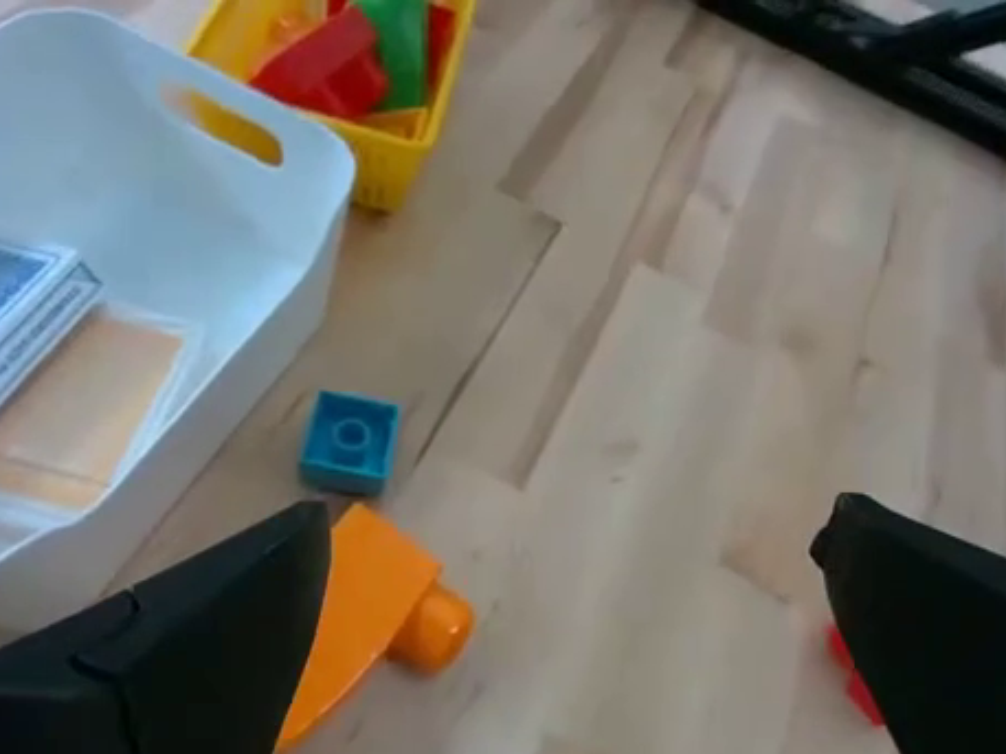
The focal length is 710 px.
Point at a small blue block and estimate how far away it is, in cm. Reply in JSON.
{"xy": [350, 440], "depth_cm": 27.2}
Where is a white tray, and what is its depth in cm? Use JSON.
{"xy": [218, 286], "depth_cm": 30.5}
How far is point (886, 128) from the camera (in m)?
0.511
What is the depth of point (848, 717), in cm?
28.0
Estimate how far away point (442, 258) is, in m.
0.351
